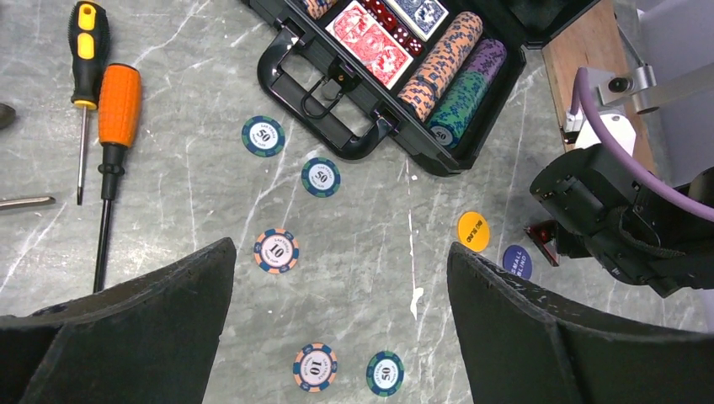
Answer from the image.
the red die at pixel <415, 46> horizontal offset from tool tip: right: 2.8 inches
camera depth of the red die at pixel <415, 46>: 16.4 inches
